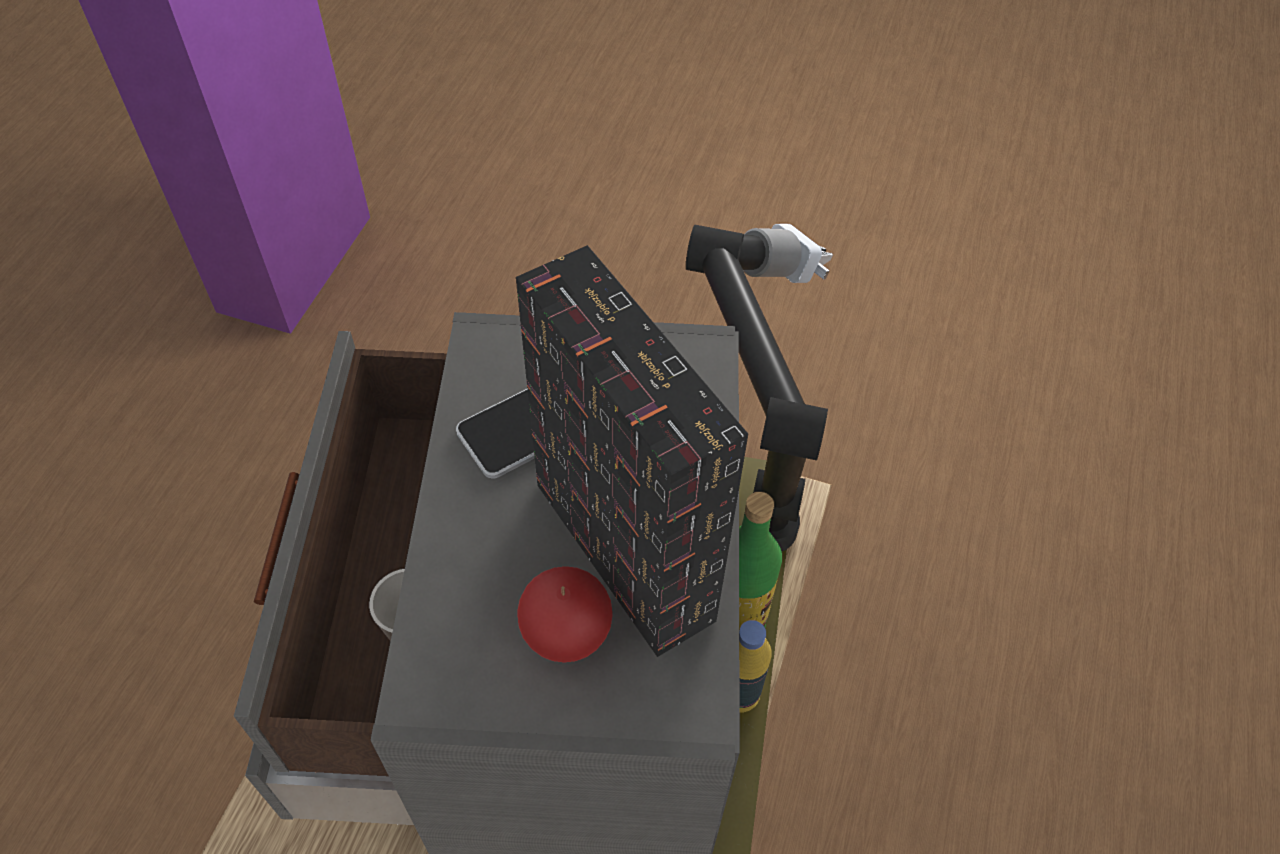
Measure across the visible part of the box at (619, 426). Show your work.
Real span ≈ 27.2 cm
Opposite edges: (516, 278), (723, 575)
Apparent span = sqrt((723 - 516)^2 + (575 - 278)^2) = 362 px
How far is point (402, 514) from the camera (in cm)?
115.7
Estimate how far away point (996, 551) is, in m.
2.475
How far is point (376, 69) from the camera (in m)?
3.423
